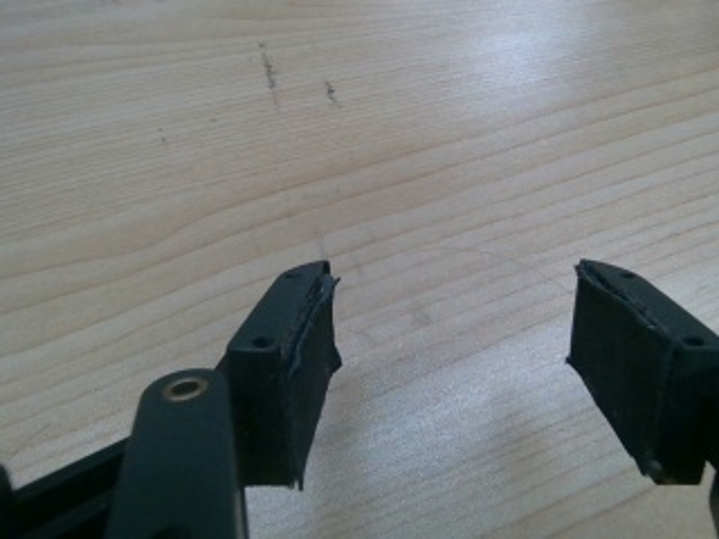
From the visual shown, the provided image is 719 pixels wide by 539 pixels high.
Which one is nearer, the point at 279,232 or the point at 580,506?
the point at 580,506

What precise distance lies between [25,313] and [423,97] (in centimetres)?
14.8

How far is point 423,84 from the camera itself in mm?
190

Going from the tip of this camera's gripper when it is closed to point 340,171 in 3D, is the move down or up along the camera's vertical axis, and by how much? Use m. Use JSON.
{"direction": "up", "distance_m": 0.041}

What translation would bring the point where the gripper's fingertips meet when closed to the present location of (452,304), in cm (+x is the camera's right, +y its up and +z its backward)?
(0.7, -0.3, -2.8)

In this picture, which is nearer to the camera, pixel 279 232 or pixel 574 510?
pixel 574 510

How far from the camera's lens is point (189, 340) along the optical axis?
14.0 centimetres

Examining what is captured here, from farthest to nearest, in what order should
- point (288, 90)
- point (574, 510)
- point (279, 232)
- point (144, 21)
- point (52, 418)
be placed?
1. point (144, 21)
2. point (288, 90)
3. point (279, 232)
4. point (52, 418)
5. point (574, 510)

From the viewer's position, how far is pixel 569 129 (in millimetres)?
174

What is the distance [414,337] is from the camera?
0.136 metres

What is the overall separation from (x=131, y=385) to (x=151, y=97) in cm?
11.5

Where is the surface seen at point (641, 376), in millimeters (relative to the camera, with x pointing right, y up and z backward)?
(45, -17, -73)

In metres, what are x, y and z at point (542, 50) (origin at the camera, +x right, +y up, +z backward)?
(0.077, 0.092, -0.198)

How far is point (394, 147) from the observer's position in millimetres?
174

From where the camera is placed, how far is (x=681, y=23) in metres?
0.204

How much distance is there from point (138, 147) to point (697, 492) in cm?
20.0

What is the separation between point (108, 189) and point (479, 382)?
13.6cm

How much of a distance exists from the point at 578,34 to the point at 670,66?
0.132ft

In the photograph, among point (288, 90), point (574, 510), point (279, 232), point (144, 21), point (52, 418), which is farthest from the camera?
point (144, 21)

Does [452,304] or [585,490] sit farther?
[452,304]

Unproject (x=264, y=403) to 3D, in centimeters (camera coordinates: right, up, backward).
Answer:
(-1.4, -1.9, -7.3)

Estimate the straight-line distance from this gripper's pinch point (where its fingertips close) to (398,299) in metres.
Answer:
0.031

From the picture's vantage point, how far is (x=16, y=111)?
0.193 metres

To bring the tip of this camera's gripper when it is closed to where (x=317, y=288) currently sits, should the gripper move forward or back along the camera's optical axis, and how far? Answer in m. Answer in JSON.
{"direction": "back", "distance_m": 0.018}

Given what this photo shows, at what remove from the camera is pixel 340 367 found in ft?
0.434

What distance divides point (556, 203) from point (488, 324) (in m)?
0.052

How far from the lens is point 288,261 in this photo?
0.152 metres
